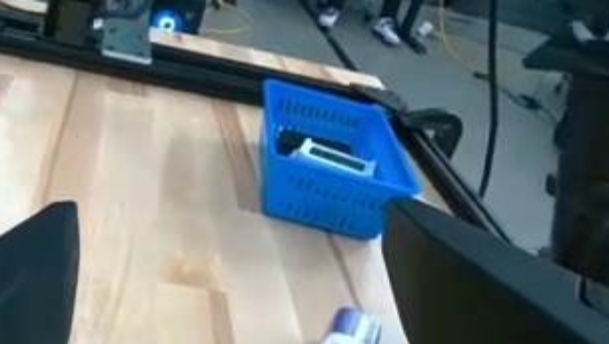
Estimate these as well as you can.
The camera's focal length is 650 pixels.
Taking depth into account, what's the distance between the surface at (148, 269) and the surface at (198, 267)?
3.5 cm.
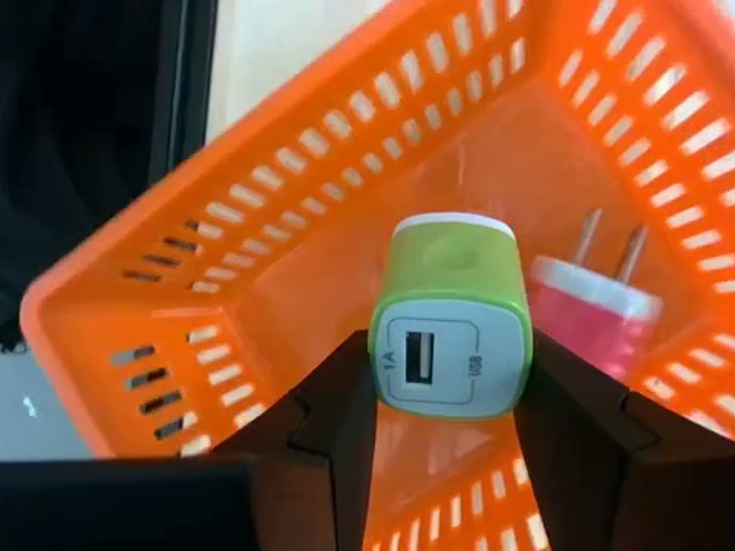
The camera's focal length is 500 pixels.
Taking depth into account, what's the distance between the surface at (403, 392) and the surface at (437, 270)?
2.5 cm.
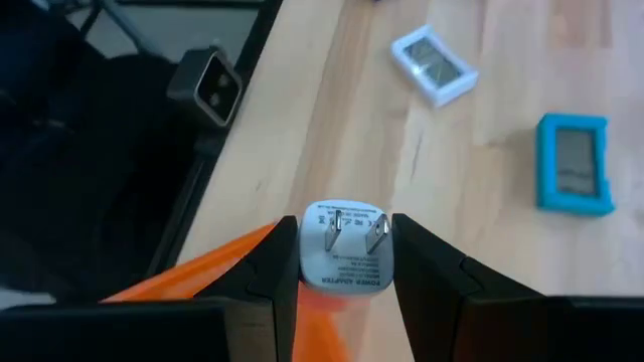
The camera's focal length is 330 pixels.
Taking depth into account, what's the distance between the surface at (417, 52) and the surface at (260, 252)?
22.7 cm.
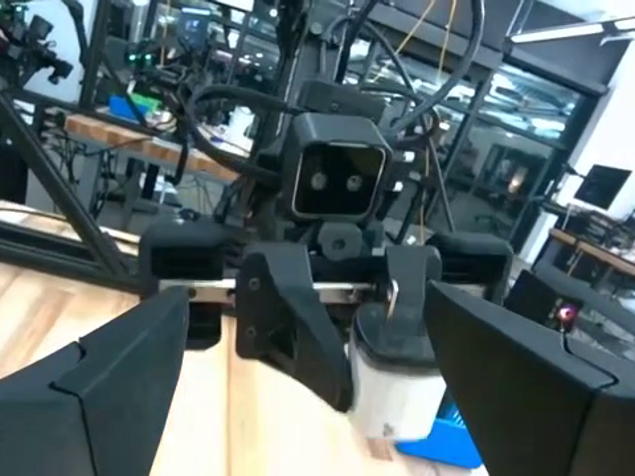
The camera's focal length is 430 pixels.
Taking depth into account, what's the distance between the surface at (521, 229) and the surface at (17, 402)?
590.3 cm.
